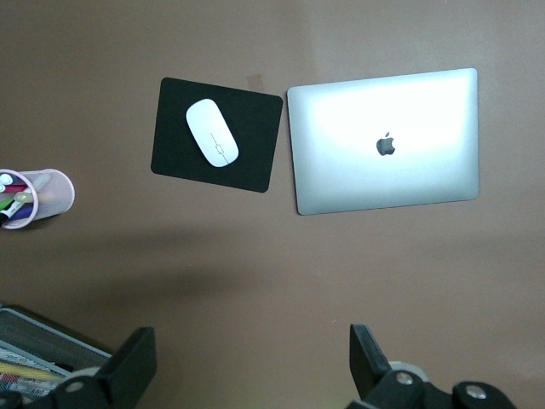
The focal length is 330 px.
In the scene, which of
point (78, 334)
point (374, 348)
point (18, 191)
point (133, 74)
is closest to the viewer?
point (374, 348)

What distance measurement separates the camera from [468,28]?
1.682 ft

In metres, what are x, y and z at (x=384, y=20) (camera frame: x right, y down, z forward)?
(0.173, -0.296, 0.517)

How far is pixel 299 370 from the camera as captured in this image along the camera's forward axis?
0.611 meters

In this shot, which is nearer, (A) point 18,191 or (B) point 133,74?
(A) point 18,191

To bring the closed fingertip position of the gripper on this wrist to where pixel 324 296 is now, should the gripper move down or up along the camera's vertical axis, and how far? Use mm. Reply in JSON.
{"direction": "down", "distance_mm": 96}

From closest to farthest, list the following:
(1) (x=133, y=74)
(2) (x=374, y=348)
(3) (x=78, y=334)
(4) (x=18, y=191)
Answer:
(2) (x=374, y=348) → (4) (x=18, y=191) → (1) (x=133, y=74) → (3) (x=78, y=334)

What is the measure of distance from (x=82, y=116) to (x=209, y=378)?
0.525 meters

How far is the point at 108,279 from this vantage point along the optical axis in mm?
601

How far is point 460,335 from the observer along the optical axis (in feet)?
1.930

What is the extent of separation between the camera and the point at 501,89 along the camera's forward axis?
1.718ft

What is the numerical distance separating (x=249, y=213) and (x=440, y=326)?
1.303 feet

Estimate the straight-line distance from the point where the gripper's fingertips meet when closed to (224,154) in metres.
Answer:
0.411

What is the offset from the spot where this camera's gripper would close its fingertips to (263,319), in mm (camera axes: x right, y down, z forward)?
(-11, 141, 436)

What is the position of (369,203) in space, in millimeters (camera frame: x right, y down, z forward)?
(158, -8, 555)

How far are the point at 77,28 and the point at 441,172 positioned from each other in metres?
0.643

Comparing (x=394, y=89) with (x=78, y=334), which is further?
(x=78, y=334)

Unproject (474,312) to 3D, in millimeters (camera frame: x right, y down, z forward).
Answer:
(355, 185, 581)

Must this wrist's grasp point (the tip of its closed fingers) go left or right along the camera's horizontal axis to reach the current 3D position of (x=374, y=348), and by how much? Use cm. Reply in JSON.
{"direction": "right", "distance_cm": 4.8}

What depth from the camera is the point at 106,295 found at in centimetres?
60.5

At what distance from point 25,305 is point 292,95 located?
2.043 ft

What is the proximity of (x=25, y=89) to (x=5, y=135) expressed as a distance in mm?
89

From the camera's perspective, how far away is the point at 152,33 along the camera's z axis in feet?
1.751

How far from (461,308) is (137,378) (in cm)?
60.4

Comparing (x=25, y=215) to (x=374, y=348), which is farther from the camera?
(x=25, y=215)

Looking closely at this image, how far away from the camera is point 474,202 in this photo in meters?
0.553

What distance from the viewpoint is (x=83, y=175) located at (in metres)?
0.574
